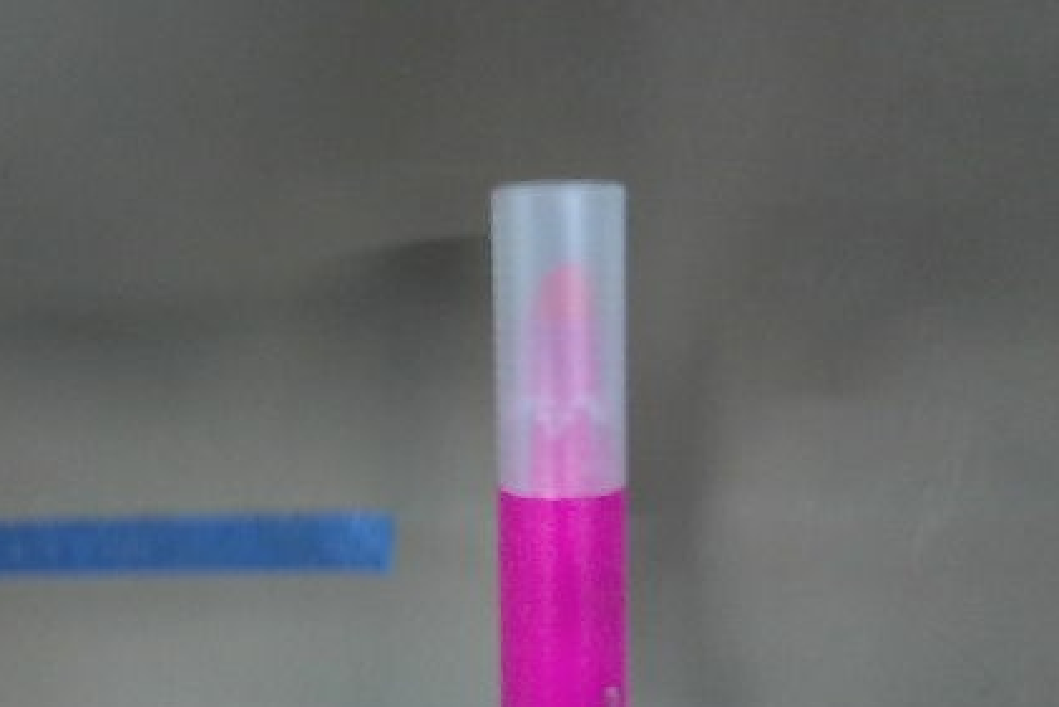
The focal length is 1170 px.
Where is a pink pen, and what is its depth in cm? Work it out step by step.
Position in the image: (557, 230)
Endpoints: (502, 592), (623, 592)
Size in the image = 623 - 502 = 121 px
Real size ≈ 1.4 cm
Depth = focal length × real size / size in the image = 1170 × 1.4 / 121 = 13.5 cm
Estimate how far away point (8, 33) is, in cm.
16.9
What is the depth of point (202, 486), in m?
0.186
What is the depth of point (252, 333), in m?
0.176
